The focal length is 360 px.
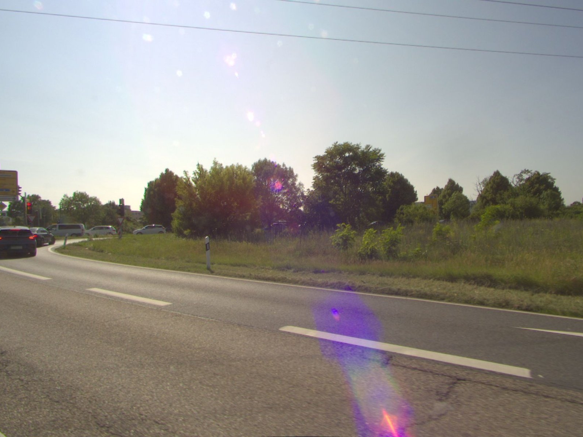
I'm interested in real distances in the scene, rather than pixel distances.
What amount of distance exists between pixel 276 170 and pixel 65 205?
184 ft

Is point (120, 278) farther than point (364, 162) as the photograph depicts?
No

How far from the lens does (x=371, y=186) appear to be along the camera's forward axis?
120 ft

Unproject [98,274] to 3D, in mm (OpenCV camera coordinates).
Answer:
(-6040, 1678, 11346)

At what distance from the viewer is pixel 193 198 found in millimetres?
34349

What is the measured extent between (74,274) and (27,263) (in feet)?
17.4

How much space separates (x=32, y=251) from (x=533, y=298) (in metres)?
22.2

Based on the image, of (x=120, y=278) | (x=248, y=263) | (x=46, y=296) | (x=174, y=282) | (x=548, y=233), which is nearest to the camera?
(x=46, y=296)

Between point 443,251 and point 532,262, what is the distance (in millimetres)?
2839

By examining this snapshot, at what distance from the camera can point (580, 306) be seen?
22.9ft

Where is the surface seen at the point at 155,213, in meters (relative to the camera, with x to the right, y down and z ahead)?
(-21.79, -0.76, 57.85)

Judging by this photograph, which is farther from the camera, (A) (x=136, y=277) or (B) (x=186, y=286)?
(A) (x=136, y=277)

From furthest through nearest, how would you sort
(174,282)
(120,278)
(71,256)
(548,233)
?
(548,233) > (71,256) > (120,278) > (174,282)

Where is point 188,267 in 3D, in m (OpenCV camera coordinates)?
(-3.76, 1.70, 13.13)

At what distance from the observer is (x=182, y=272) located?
11.8 metres

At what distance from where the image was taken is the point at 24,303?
23.2 feet

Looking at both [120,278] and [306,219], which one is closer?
[120,278]

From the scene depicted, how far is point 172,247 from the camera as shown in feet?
70.8

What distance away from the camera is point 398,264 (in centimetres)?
1046

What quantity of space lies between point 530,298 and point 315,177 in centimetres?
3413

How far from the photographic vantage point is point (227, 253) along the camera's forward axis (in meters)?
18.2

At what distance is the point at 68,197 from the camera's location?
74665 mm

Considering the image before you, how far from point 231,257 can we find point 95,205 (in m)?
73.2
